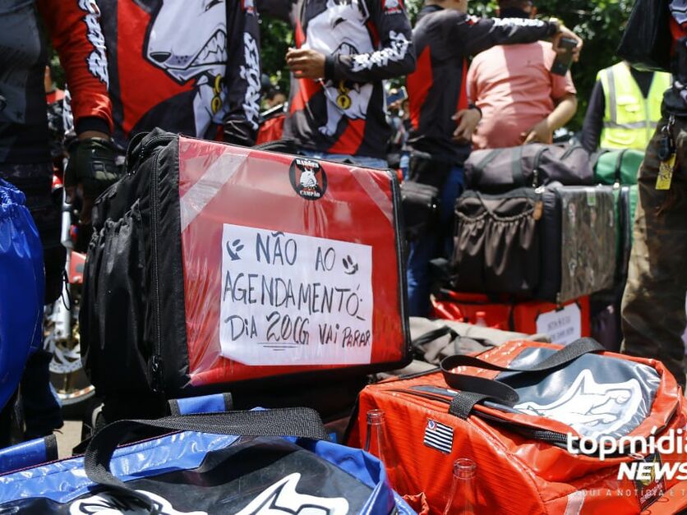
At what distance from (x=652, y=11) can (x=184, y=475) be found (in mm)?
2000

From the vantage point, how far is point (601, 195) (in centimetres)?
365

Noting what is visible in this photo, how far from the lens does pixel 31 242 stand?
1.49 m

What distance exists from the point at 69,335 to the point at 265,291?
1747 mm

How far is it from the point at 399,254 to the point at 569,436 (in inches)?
29.2

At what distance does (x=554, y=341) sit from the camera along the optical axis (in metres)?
3.61

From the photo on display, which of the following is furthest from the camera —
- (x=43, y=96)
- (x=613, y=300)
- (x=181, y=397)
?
(x=613, y=300)

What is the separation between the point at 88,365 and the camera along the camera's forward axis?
5.74 feet

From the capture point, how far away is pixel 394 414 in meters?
1.54

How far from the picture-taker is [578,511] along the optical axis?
1295 millimetres

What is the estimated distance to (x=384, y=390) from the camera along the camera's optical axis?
5.27ft

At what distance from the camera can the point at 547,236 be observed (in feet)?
10.7

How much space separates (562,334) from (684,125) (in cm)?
170

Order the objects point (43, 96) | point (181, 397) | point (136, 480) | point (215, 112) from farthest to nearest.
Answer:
1. point (215, 112)
2. point (43, 96)
3. point (181, 397)
4. point (136, 480)

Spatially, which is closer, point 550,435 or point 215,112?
point 550,435

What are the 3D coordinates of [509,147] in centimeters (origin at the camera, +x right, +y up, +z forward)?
(91, 60, 394)

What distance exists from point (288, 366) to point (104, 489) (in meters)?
0.62

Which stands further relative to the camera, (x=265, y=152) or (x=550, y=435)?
(x=265, y=152)

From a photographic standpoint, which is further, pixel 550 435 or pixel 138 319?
pixel 138 319

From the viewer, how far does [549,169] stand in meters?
3.44

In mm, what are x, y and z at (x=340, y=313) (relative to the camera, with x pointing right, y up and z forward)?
(-7, -136, 1766)

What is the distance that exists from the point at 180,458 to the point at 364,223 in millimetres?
812

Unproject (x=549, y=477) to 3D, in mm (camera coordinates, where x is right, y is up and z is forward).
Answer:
(372, -397, 1299)
